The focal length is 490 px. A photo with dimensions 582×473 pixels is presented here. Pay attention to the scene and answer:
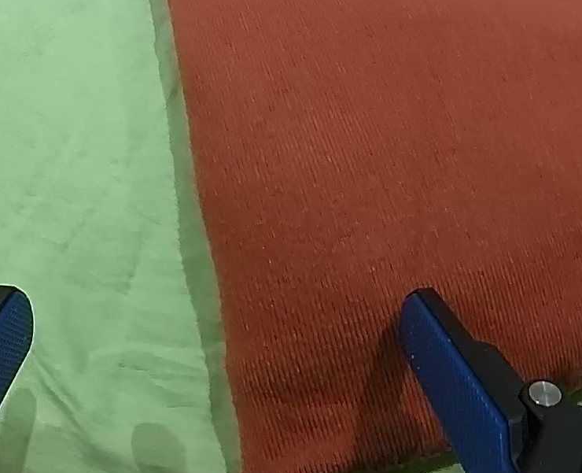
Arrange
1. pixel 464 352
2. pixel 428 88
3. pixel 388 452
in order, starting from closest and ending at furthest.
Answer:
pixel 464 352 → pixel 388 452 → pixel 428 88

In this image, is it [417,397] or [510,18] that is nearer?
[417,397]

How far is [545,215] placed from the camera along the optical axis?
0.156m

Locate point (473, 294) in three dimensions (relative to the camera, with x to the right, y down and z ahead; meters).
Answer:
(0.058, 0.020, 0.147)

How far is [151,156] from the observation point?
195mm

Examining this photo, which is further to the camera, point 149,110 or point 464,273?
point 149,110

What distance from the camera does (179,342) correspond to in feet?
0.539

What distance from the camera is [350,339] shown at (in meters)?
0.142

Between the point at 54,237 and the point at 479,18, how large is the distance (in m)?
0.206

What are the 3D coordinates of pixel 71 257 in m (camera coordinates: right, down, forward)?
(-0.084, 0.010, 0.175)

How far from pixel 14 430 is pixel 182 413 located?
64 mm

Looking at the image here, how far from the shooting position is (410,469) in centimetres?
15.2

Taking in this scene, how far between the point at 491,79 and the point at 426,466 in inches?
5.78

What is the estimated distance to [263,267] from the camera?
0.500ft

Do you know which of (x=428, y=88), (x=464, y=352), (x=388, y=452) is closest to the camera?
(x=464, y=352)

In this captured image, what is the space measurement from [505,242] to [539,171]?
33 millimetres

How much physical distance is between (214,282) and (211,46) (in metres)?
0.096

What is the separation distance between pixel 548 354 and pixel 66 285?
0.173 meters

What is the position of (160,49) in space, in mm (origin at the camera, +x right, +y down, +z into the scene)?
(-64, -93, 221)

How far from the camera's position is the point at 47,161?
0.630 ft

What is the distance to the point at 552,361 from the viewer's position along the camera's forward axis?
0.460 feet

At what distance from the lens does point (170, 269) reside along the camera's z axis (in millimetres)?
175

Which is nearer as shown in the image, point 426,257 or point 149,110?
point 426,257
